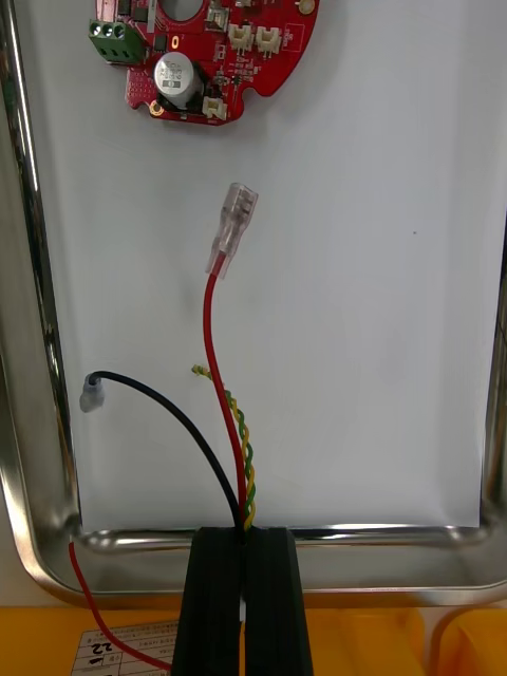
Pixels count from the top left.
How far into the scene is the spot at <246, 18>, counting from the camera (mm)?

158 millimetres

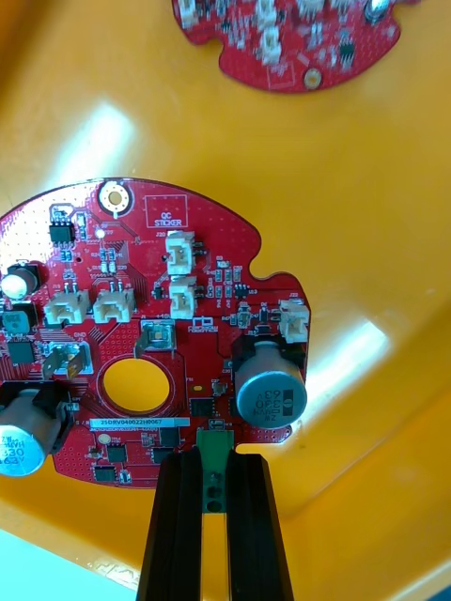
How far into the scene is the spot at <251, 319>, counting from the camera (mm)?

102 millimetres

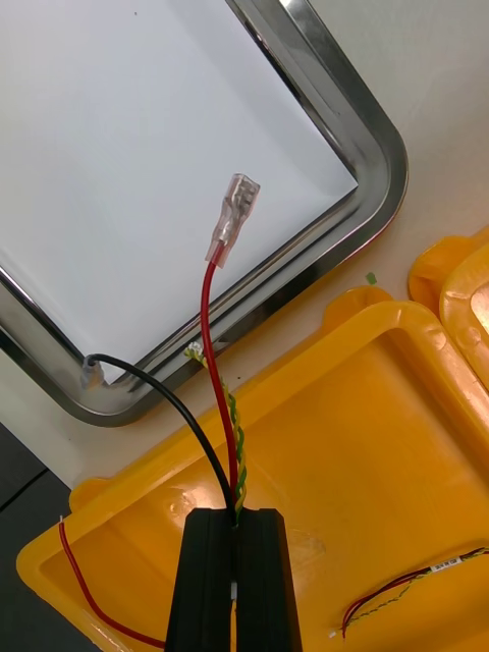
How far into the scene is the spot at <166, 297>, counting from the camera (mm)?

265 millimetres

